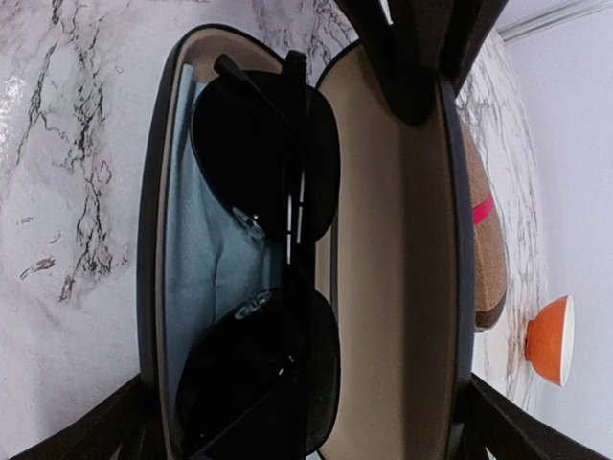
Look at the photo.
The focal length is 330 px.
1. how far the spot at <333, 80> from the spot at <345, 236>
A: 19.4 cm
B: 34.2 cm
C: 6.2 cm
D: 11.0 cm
C: 6.2 cm
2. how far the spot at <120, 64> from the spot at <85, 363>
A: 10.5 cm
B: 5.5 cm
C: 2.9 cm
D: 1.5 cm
A: 10.5 cm
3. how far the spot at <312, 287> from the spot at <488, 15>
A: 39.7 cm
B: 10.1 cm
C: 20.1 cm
B: 10.1 cm
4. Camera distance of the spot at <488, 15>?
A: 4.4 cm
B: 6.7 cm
B: 6.7 cm
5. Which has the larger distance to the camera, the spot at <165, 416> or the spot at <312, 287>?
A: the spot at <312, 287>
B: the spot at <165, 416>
A: the spot at <312, 287>
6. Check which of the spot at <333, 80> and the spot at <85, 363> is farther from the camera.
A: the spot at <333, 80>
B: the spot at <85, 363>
A: the spot at <333, 80>
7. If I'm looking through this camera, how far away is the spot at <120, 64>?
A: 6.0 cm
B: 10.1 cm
B: 10.1 cm
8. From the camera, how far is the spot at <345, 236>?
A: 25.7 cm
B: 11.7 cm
B: 11.7 cm
